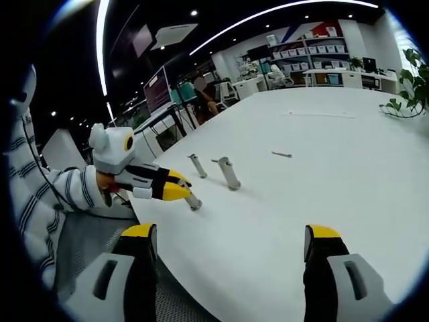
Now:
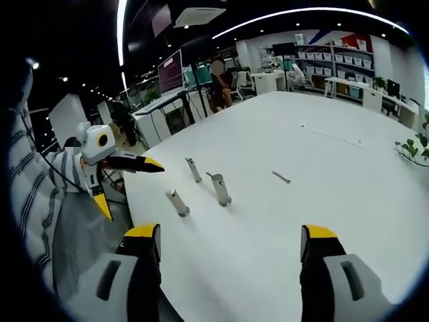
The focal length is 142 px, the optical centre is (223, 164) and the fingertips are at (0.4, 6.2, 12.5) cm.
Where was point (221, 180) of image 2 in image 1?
[227, 161]
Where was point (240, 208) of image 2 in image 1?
[251, 189]
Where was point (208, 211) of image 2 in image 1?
[220, 199]
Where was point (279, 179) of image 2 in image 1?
[280, 156]
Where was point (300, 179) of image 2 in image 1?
[299, 153]
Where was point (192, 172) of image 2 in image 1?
[197, 168]
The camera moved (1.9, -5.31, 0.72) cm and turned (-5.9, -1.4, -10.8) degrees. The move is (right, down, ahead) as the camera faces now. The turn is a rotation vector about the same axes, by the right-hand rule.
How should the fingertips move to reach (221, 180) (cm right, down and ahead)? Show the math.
In image 1: (227, 161)
Lens distortion: small
Without the rotation = (227, 161) rotated by (5.9, 1.4, 10.8) degrees = (232, 148)
Disparity in y = 148 - 180 = -32 px
Pixels from centre = 148 - 164 = -16 px
Depth = (focal length * move down - pixels from centre * move ahead) / disparity = (142 * (-5.31) - (-16) * 0.72) / (-32) = (-754.02 - (-11.52)) / (-32) = -742.5 / (-32) = 23.2 cm
Right of the camera = (x - centre x) * depth / focal length = (221 - 223) * 23.2 / 142 = -0.3 cm
Down from the camera = (y - centre y) * depth / focal length = (180 - 164) * 23.2 / 142 = 2.6 cm
From the fingertips = (right, down, depth) - fingertips = (-0.3, 2.6, 23.2) - (0.4, 6.2, 12.5) = (-0.7, -3.6, 10.7) cm
Between the fingers? no
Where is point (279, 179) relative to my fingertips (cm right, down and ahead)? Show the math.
In image 1: (280, 156)
Lens distortion: small
Without the rotation = (280, 156) rotated by (5.9, 1.4, 10.8) degrees = (286, 153)
Disparity in y = 153 - 179 = -26 px
Pixels from centre = 153 - 164 = -11 px
Depth = (focal length * move down - pixels from centre * move ahead) / disparity = (142 * (-5.31) - (-11) * 0.72) / (-26) = (-754.02 - (-7.92)) / (-26) = -746.1 / (-26) = 28.7 cm
Right of the camera: about 11.9 cm
Down from the camera: about 3.2 cm
From the fingertips = (right, down, depth) - fingertips = (11.9, 3.2, 28.7) - (0.4, 6.2, 12.5) = (11.5, -3.0, 16.2) cm
Between the fingers? no
